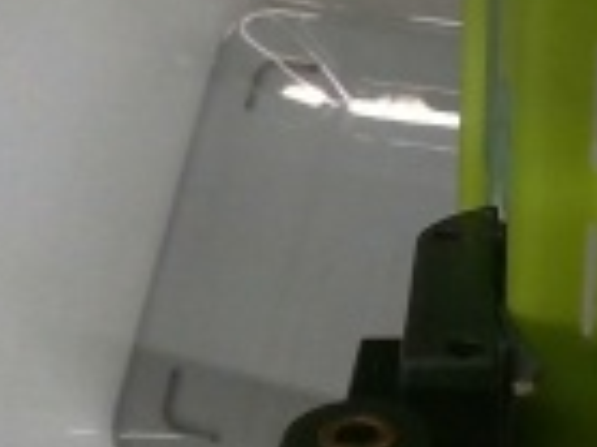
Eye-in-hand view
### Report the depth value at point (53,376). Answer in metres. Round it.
It's about 0.30m away.

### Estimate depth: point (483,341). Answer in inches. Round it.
It's roughly 3in from the lens.

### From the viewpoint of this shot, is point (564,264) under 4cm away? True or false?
False.

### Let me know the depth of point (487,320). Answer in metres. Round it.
Depth: 0.08m.

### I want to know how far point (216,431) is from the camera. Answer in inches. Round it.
Its depth is about 12in.

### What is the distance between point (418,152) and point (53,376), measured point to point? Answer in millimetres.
Somewhere around 130mm.

